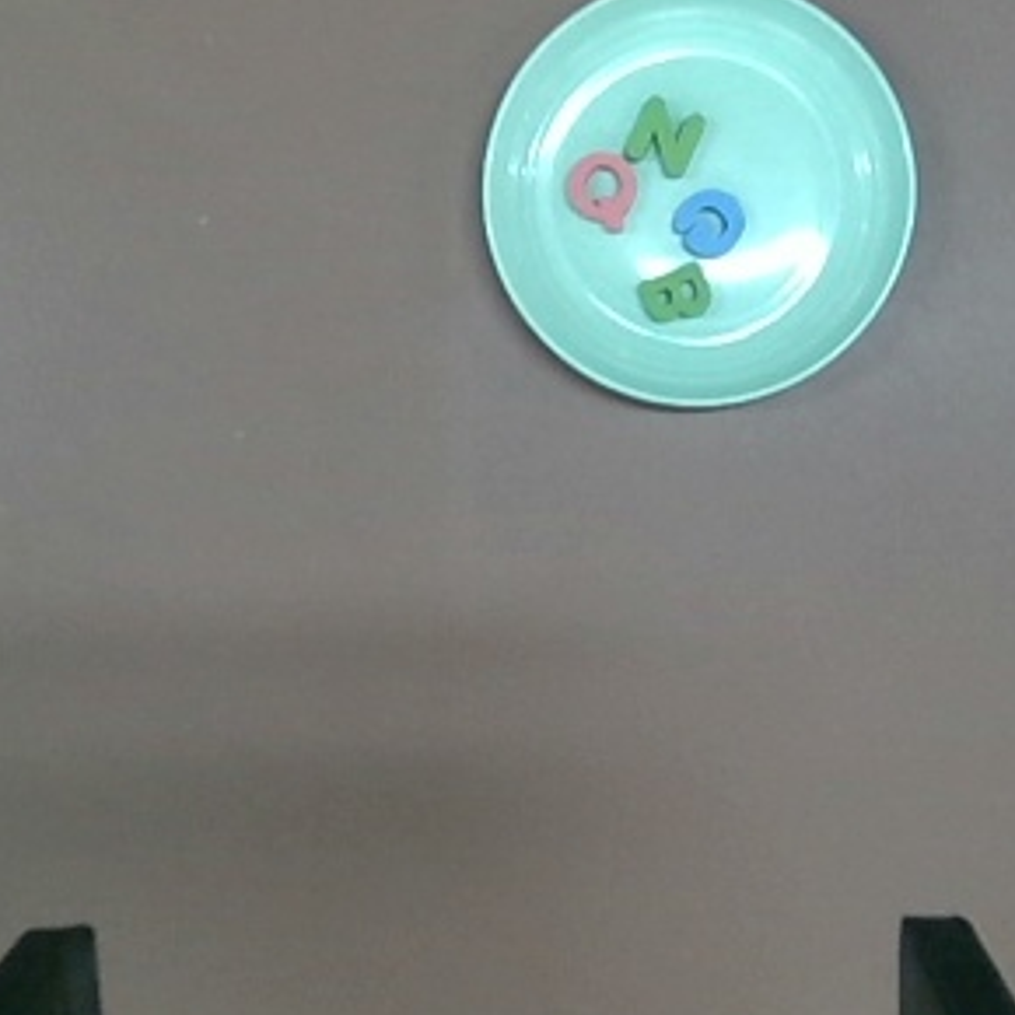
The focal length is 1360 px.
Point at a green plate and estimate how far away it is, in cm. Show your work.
Pixel: (694, 260)
Opposite edges: (484, 190), (915, 190)
Apparent size = 915 - 484 = 431 px
Real size ~ 19.8 cm
Distance = focal length * real size / apparent size = 1360 * 19.8 / 431 = 62.5 cm
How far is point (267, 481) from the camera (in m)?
0.656
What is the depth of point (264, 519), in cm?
65.6
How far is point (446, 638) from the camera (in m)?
0.653
